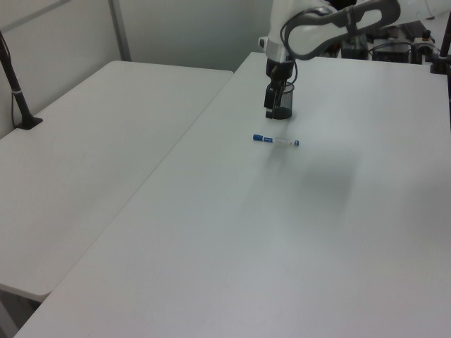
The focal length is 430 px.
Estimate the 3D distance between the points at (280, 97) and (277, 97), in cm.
8.3
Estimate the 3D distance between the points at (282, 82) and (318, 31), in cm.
27.0
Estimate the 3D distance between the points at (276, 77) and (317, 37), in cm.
21.9
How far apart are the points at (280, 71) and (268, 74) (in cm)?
4.1
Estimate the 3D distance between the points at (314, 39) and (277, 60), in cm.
18.8
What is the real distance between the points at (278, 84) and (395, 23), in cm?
35.5
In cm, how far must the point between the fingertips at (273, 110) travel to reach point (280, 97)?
4.8
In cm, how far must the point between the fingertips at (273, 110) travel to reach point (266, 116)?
4.9
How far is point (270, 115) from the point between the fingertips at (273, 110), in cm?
5.1
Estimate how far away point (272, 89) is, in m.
1.170
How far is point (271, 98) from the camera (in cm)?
118.0
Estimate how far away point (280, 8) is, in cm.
106.3
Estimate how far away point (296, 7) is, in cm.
105.3
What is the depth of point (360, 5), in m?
0.924
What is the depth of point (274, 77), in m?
1.177
